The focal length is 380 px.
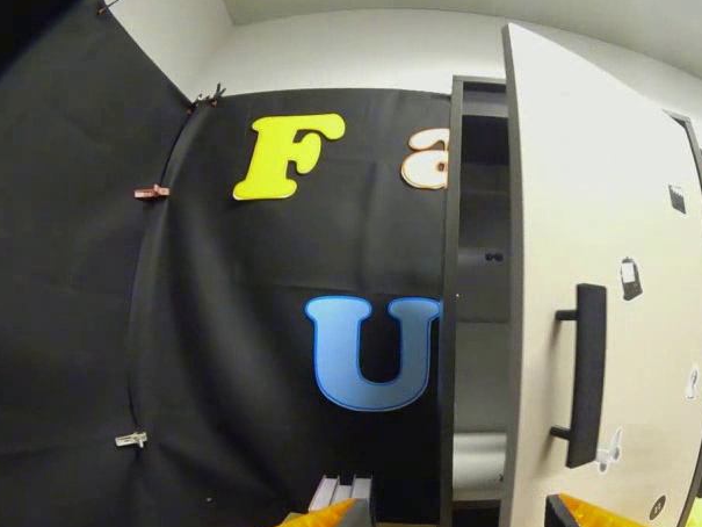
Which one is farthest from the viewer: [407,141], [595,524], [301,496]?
[407,141]

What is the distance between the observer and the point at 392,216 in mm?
932

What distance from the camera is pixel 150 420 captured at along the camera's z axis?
2.714ft

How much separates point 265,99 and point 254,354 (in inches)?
34.04

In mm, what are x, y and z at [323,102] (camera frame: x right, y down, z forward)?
(-118, -561, 1054)

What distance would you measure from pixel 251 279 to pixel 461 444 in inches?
25.86

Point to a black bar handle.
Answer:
(585, 374)

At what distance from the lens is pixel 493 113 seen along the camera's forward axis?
46.7 cm

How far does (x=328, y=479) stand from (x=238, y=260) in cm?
62.7

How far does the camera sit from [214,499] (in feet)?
2.672

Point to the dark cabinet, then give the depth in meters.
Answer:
(476, 287), 0.682 meters

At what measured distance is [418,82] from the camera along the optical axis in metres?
1.052

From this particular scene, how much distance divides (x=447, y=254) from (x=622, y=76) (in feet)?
4.333

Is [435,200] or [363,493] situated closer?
[363,493]

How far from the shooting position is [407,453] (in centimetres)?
77.4

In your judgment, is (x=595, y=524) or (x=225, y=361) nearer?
(x=595, y=524)

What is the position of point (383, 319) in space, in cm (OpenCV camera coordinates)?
(7.5, 14.9, 85.7)

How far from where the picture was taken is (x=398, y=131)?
100.9 centimetres

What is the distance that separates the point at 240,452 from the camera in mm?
837
